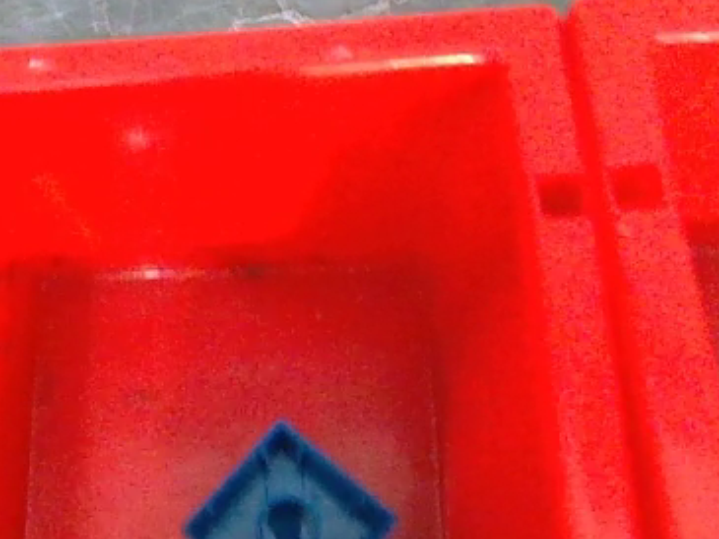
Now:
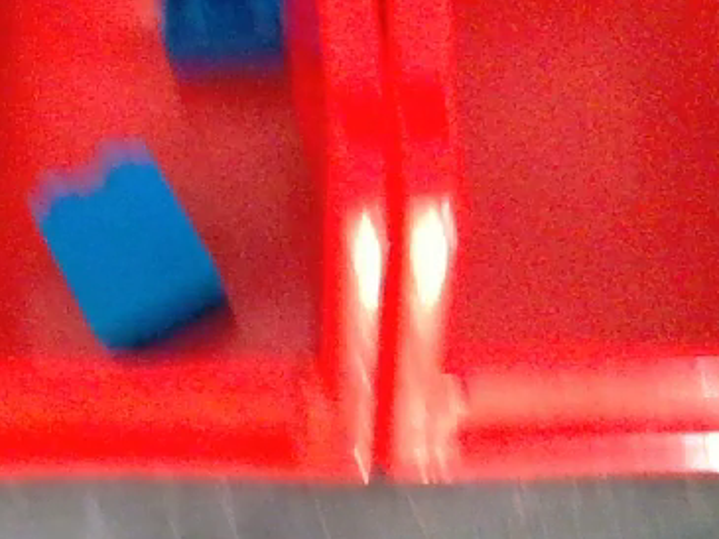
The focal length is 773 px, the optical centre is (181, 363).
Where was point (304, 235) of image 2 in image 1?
out of view
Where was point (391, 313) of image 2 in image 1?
out of view
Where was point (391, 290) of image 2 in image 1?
out of view
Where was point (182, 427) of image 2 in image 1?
out of view
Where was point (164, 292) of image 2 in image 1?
out of view
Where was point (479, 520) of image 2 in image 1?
out of view
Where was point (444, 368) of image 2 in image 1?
out of view
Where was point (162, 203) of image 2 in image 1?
out of view
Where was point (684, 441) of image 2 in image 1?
out of view
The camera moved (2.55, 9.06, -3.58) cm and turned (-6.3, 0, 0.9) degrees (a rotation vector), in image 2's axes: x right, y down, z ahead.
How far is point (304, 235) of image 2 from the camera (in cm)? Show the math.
Match in image 1: out of view, so can't triangulate
Depth by eye ~ 20.3 cm
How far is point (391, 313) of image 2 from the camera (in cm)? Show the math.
Match in image 1: out of view, so can't triangulate
Depth by eye ~ 13.6 cm
